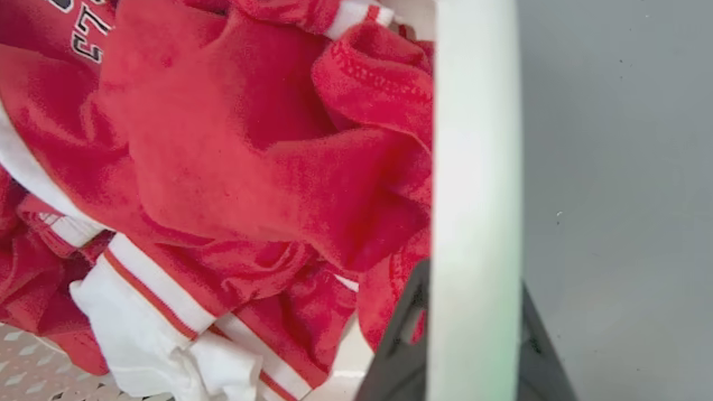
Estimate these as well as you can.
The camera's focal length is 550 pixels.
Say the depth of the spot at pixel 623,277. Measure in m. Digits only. 0.237
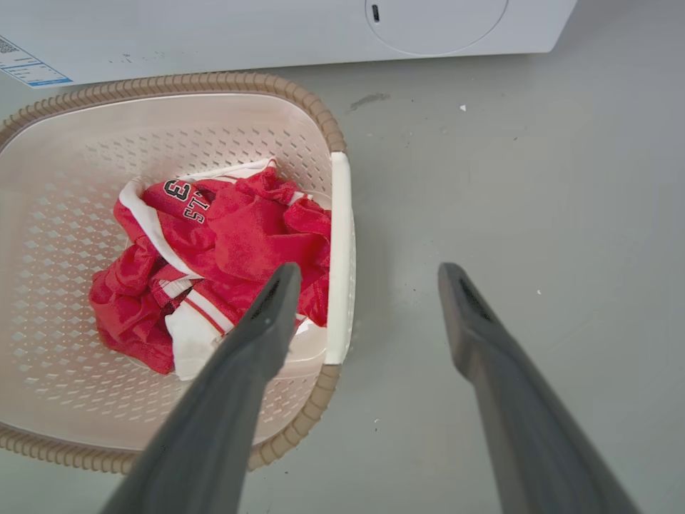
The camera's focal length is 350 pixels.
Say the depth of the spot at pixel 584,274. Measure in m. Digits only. 0.329
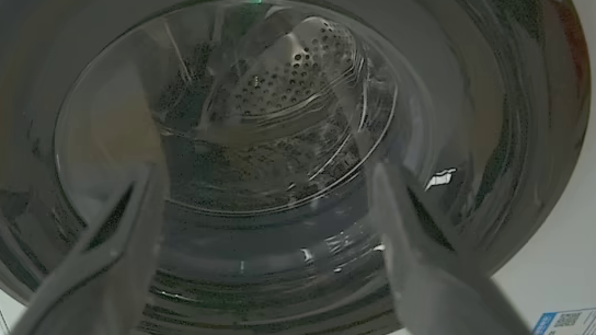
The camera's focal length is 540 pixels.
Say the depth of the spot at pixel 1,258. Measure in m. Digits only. 0.434
